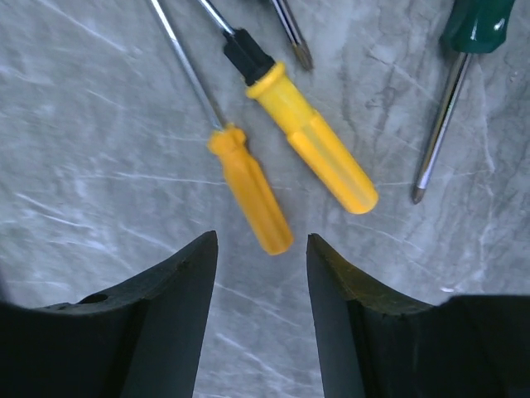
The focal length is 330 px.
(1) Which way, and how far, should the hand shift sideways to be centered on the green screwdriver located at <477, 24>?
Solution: Estimate: 77 mm to the right.
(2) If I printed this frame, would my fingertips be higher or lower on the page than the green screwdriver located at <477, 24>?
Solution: The fingertips are lower in the frame.
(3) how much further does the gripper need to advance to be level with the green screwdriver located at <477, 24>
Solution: 38 mm.
